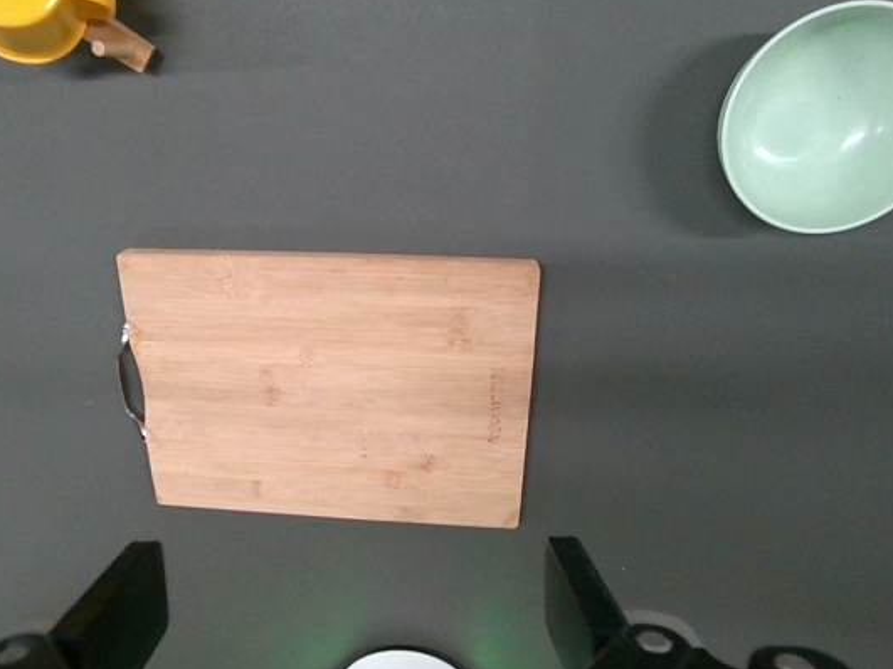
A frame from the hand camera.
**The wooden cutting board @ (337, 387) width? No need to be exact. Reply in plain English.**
The wooden cutting board @ (337, 387) is approximately 33cm in width.

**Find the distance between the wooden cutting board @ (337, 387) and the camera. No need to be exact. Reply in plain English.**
Along the camera's viewing axis, the wooden cutting board @ (337, 387) is 53cm out.

